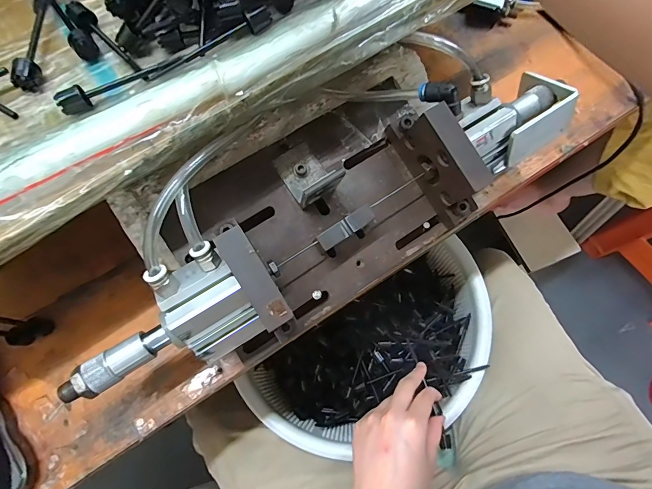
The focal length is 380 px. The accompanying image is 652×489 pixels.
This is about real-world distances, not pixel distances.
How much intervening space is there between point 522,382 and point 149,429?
402mm

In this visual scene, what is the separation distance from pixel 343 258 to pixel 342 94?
6.00 inches

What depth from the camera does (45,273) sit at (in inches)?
13.90

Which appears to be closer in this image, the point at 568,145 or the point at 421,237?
the point at 421,237

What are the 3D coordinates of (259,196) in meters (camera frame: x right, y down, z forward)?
(-0.056, -0.040, 0.320)

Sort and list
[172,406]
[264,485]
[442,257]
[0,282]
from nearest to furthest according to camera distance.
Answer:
[172,406] < [0,282] < [264,485] < [442,257]

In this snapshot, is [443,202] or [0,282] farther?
[0,282]

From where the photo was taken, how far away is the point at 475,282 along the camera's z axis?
524mm

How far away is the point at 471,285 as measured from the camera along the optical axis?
529mm

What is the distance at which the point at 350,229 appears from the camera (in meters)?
0.298

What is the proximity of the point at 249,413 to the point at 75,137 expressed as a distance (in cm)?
37.7

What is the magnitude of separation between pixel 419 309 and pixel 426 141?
0.923 ft

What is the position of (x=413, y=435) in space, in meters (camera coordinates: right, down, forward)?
(0.075, 0.164, 0.323)

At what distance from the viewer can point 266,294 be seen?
0.245 m

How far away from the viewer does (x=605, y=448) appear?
380 millimetres

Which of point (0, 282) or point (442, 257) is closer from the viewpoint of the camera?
point (0, 282)

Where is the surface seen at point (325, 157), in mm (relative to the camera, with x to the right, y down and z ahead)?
(0, -76, 330)

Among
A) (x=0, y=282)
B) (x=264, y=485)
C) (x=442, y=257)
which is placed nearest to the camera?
(x=0, y=282)

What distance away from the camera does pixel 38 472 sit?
0.978 feet

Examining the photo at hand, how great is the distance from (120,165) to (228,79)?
8.5cm

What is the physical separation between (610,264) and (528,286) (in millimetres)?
709

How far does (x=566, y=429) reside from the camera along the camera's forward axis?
0.398m

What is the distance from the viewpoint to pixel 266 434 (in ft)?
1.520
